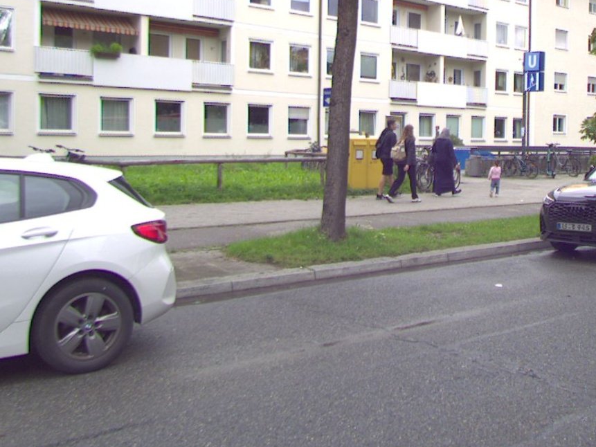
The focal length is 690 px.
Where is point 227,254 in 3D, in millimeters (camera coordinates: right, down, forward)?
(-858, 371, 8991)

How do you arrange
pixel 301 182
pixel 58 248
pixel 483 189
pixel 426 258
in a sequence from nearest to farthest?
pixel 58 248
pixel 426 258
pixel 301 182
pixel 483 189

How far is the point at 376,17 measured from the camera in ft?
119

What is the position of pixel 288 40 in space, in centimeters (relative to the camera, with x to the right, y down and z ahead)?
(-44, -846, 3283)

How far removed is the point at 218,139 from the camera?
31.4m

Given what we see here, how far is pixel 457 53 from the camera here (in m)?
39.1

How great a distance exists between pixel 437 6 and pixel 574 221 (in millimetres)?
32075

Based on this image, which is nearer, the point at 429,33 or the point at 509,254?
the point at 509,254

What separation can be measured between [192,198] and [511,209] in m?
6.59

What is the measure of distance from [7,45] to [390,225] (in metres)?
20.3

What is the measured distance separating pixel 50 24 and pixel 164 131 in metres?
5.90

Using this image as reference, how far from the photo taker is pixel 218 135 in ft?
103

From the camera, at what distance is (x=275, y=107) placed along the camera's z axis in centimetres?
3281

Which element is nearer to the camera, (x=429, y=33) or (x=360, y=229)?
(x=360, y=229)

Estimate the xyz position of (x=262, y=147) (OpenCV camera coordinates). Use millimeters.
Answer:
(-1621, -3442, 32604)

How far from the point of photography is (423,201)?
14.9 m

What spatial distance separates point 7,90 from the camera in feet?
87.4

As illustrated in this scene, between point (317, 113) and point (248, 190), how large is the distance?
19.7m

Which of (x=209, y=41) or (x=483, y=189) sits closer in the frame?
(x=483, y=189)

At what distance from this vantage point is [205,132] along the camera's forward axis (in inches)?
1226

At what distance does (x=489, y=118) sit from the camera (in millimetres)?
41388

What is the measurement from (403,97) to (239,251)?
29.6 meters

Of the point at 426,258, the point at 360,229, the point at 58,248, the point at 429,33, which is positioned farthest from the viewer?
the point at 429,33
